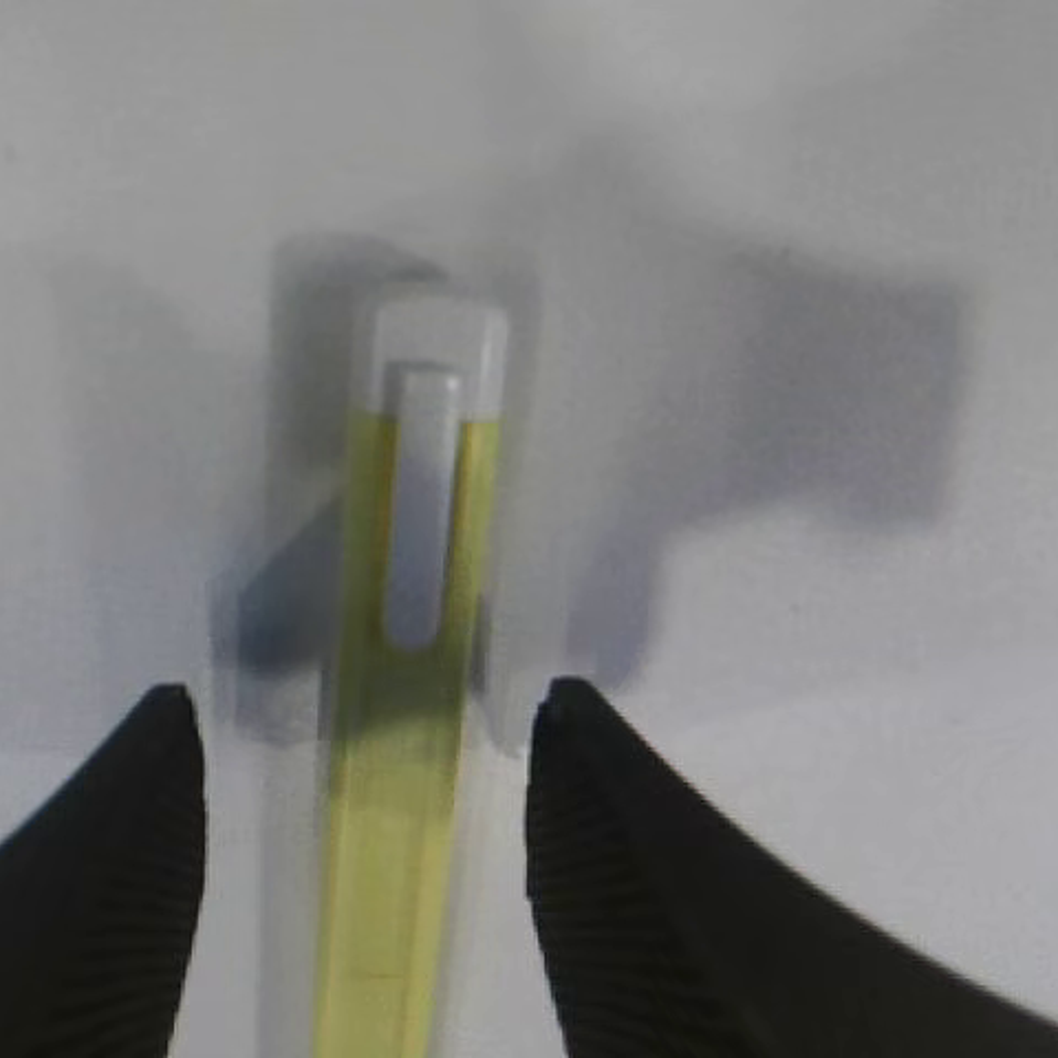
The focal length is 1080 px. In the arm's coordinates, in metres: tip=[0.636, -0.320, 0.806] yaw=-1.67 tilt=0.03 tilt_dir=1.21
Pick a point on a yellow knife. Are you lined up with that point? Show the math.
Yellow knife: at (400, 752)
Spot straight below the gripper: (359, 710)
Error right in the picture ≈ 0.005 m
Error up in the picture ≈ -0.006 m
Picture right, in the arm's axes = (cos(yaw), sin(yaw)) = (cos(-1.67), sin(-1.67)) = (-0.099, -0.995)
Picture up, in the arm's axes = (-sin(yaw), cos(yaw)) = (0.995, -0.099)
Move = error right · picture right + error up · picture up = 0.005 · (-0.099, -0.995) + (-0.006) · (0.995, -0.099) = (-0.006, -0.004) m
Target = tip + move = (0.636, -0.320) + (-0.006, -0.004) = (0.630, -0.324) m
Length of the move = √((-0.006)² + (-0.004)²) = 0.007 m
Lined up (within 0.02 m)? 0.007 < 0.02, so yes
